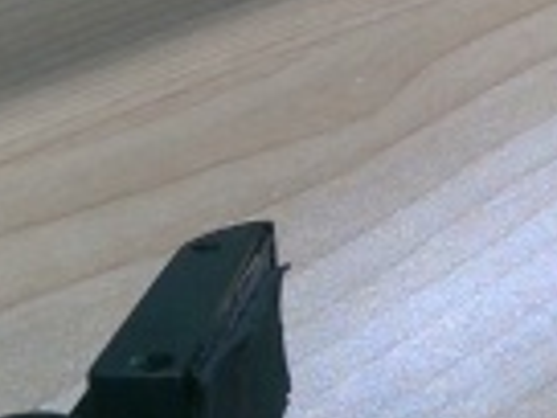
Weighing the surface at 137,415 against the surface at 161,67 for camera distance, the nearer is the surface at 137,415.
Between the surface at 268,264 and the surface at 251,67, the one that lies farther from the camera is the surface at 251,67.
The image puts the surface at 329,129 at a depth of 16.7 centimetres.
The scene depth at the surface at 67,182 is 16.1 centimetres.
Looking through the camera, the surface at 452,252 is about 15.3 centimetres away.
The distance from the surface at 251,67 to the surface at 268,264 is 7.6 centimetres.
